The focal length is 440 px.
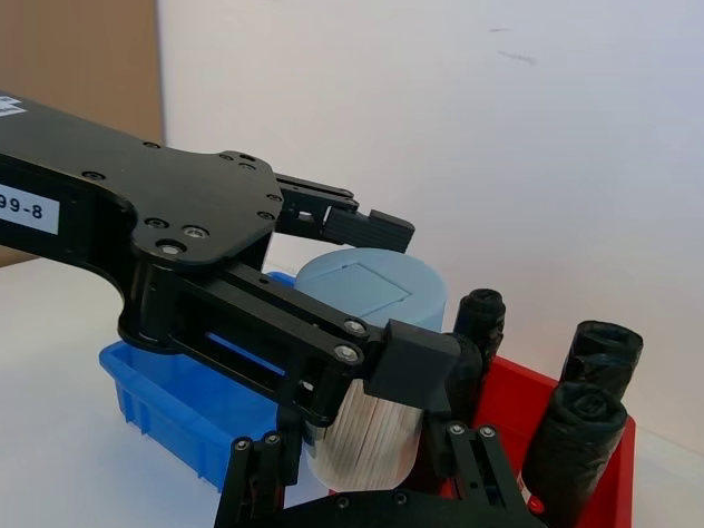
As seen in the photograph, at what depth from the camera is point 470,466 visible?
0.413 ft

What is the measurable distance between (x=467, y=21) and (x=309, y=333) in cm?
47.1

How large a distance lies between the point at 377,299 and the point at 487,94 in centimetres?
41.8

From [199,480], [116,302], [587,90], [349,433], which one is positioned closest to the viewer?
[349,433]

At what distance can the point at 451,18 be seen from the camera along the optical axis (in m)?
0.467

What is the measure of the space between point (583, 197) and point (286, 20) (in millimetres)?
432

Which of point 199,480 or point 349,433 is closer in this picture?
point 349,433

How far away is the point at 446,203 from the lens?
0.531 meters

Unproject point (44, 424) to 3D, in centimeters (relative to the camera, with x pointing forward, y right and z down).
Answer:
(39.6, -28.1, 14.7)

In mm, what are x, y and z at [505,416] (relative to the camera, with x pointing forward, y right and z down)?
(450, 158, 157)

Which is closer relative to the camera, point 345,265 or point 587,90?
point 345,265

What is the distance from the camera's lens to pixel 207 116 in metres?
0.712

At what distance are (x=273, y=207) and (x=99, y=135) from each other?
54mm

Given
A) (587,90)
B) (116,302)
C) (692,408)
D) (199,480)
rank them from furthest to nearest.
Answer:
1. (116,302)
2. (692,408)
3. (587,90)
4. (199,480)

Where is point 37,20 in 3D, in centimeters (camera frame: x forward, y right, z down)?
(58.0, -41.9, -32.5)

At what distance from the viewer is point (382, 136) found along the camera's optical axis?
552 millimetres

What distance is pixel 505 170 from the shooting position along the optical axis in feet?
1.581

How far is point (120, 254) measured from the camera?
0.350ft

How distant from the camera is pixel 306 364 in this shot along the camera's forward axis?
97 mm

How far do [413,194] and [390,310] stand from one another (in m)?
0.446

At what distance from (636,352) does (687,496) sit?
20.4cm

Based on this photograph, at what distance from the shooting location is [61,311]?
0.546 m

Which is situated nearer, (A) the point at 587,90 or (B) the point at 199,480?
(B) the point at 199,480
